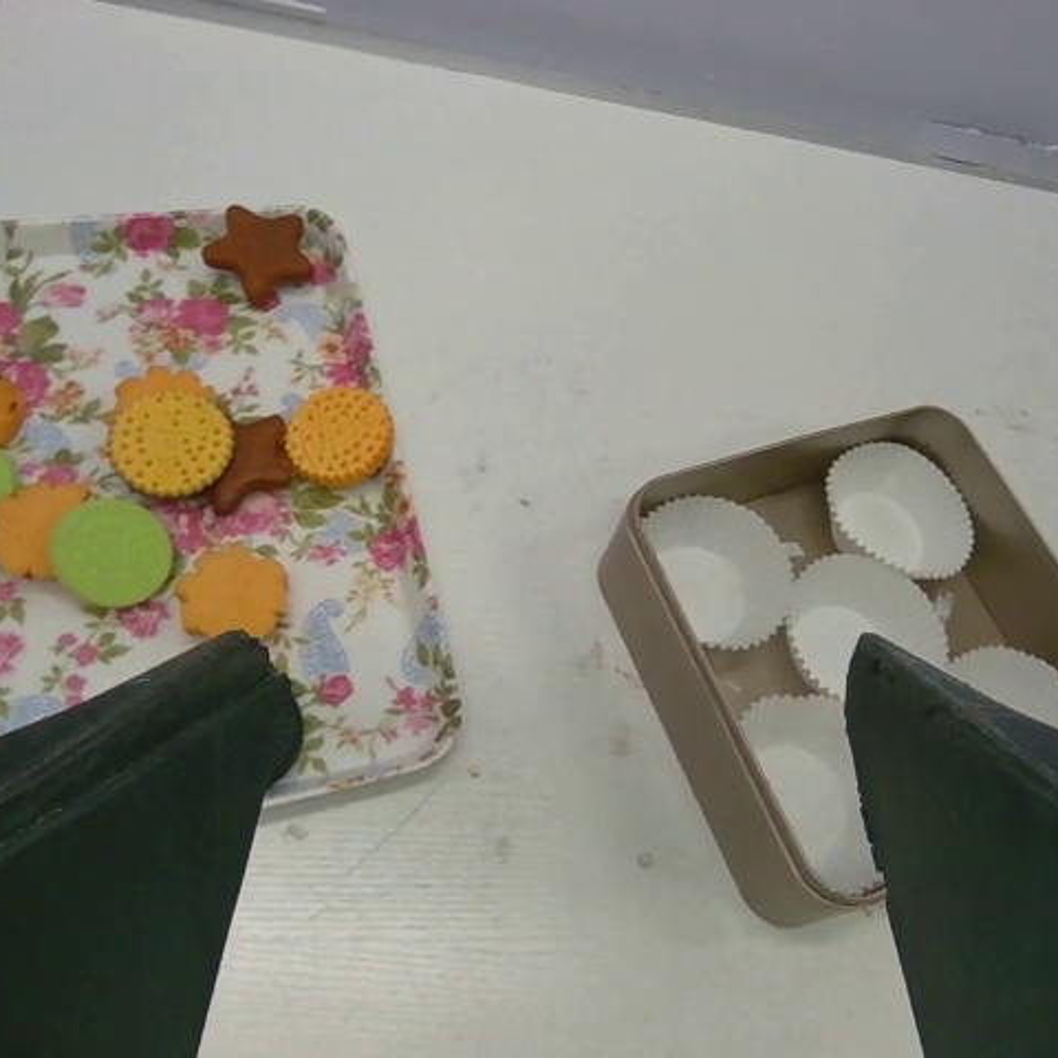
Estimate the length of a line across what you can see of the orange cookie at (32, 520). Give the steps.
Real size ≈ 3.9 cm
Edges: (9, 573), (49, 483)
Apparent size = √((49 - 9)² + (573 - 483)²) = 98 px
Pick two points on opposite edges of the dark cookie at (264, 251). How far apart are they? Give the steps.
Real size ≈ 4.9 cm
Edges: (225, 214), (299, 283)
Apparent size = √((299 - 225)² + (283 - 214)²) = 101 px
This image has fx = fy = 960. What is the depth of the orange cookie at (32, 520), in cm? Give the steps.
Distance from the camera = focal length · real size / apparent size = 960 · 3.9 / 98 = 38.2 cm
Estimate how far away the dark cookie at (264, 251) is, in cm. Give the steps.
Distance from the camera = focal length · real size / apparent size = 960 · 4.9 / 101 = 46.6 cm
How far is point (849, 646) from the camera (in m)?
0.446
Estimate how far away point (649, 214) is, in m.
0.560
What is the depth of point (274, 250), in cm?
46.3
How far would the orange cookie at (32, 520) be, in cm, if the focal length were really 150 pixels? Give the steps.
Distance from the camera = focal length · real size / apparent size = 150 · 3.9 / 98 = 6.0 cm
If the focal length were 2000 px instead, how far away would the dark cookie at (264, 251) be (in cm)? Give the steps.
Distance from the camera = focal length · real size / apparent size = 2000 · 4.9 / 101 = 97.0 cm
